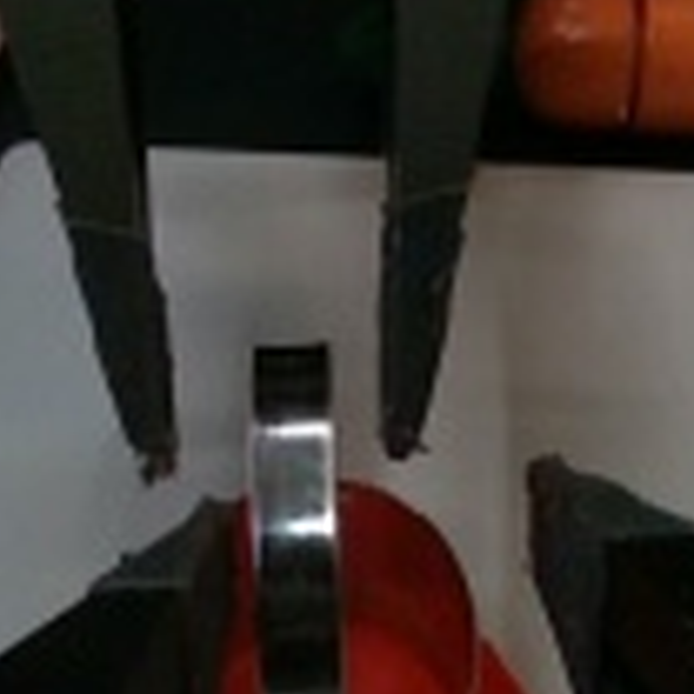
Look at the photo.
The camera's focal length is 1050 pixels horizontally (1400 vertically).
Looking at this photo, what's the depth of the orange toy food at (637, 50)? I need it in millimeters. 289 mm
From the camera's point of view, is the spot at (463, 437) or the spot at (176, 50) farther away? the spot at (176, 50)
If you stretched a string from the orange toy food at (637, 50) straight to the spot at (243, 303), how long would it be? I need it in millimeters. 122 mm
